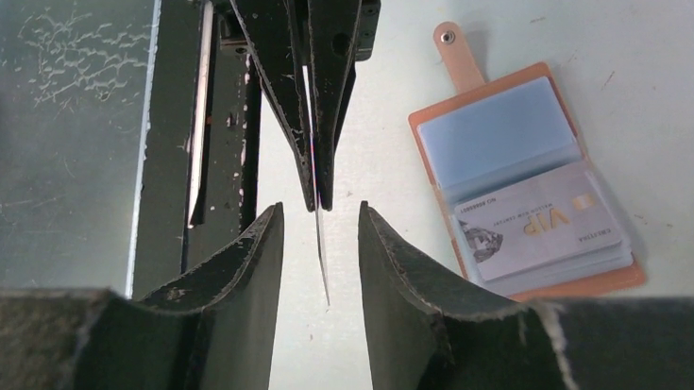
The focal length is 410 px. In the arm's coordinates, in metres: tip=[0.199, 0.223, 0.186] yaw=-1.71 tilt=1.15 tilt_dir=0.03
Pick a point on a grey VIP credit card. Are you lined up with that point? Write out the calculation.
Grey VIP credit card: pixel (538, 225)
Where the gripper would land if lowered straight down: (403, 238)
Offset right in the picture ≈ 0.091 m
Offset up in the picture ≈ 0.005 m
Picture right, in the arm's axes = (cos(yaw), sin(yaw)) = (cos(-1.71), sin(-1.71)) = (-0.139, -0.990)
Picture up, in the arm's axes = (-sin(yaw), cos(yaw)) = (0.990, -0.139)
Move = offset right * picture right + offset up * picture up = 0.091 * (-0.139, -0.990) + 0.005 * (0.990, -0.139) = (-0.008, -0.091) m
Goal = tip + move = (0.199, 0.223) + (-0.008, -0.091) = (0.191, 0.132) m
Distance to move = sqrt((-0.008)^2 + (-0.091)^2) = 0.091 m
Lined up (within 0.02 m)? 0.091 >= 0.02, so no
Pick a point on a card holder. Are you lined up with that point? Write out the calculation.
Card holder: pixel (525, 187)
Where the gripper would land if lowered straight down: (403, 238)
Offset right in the picture ≈ 0.087 m
Offset up in the picture ≈ 0.030 m
Picture right, in the arm's axes = (cos(yaw), sin(yaw)) = (cos(-1.71), sin(-1.71)) = (-0.139, -0.990)
Picture up, in the arm's axes = (-sin(yaw), cos(yaw)) = (0.990, -0.139)
Move = offset right * picture right + offset up * picture up = 0.087 * (-0.139, -0.990) + 0.030 * (0.990, -0.139) = (0.018, -0.090) m
Goal = tip + move = (0.199, 0.223) + (0.018, -0.090) = (0.217, 0.133) m
Distance to move = sqrt(0.018^2 + (-0.090)^2) = 0.092 m
Lined up (within 0.02 m)? 0.092 >= 0.02, so no
